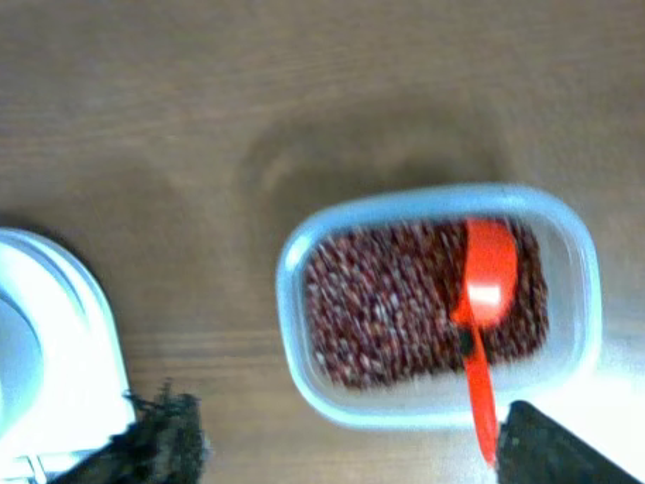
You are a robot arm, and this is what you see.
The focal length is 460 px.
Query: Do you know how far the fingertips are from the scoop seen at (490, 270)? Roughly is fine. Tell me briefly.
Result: About 0.16m from the scoop seen at (490, 270).
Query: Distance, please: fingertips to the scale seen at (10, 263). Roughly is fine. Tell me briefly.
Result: 0.30m in a straight line.
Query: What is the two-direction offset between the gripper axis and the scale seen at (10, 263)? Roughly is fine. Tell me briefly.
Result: Move the gripper 0.22m left and 0.06m down.
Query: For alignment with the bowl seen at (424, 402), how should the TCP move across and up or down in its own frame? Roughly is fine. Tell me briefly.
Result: Go 0.04m right and 0.11m down.
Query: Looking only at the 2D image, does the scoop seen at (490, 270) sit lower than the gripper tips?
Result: No.
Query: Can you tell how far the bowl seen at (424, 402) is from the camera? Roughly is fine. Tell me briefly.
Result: Roughly 0.25m.
